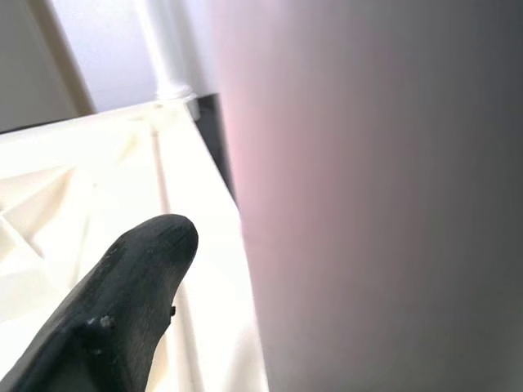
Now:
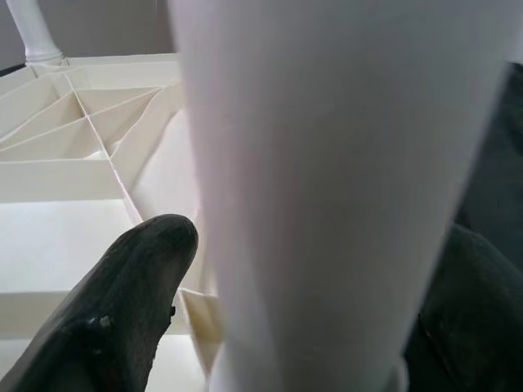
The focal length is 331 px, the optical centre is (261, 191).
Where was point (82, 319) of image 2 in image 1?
on the gripper
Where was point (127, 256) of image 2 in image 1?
on the gripper
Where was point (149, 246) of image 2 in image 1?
on the gripper
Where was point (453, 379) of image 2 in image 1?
out of view
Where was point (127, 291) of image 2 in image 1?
on the gripper
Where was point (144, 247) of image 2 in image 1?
on the gripper
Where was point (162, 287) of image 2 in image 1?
on the gripper
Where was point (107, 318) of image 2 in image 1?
on the gripper
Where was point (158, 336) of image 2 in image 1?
on the gripper
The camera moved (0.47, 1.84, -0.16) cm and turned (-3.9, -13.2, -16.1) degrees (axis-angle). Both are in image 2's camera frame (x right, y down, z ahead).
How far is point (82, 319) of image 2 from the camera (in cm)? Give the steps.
In image 1: it moves with the camera, so can't triangulate
Estimated depth ≈ 5.5 cm
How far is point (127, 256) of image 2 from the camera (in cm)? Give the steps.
In image 1: it moves with the camera, so can't triangulate
Estimated depth ≈ 6.7 cm
